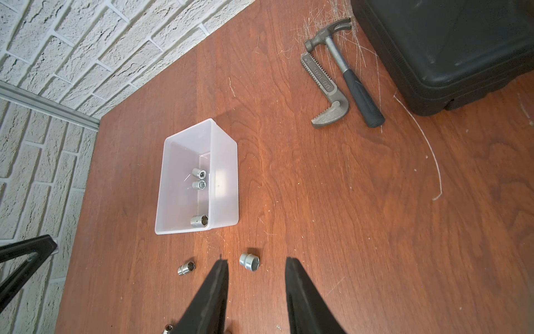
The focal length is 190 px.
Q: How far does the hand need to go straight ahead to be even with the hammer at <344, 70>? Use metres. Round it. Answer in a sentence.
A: The hammer at <344, 70> lies ahead of the gripper tips, along the gripper axis, by 0.21 m.
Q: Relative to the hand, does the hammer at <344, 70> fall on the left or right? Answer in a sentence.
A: Relative to the gripper, the hammer at <344, 70> is on the right.
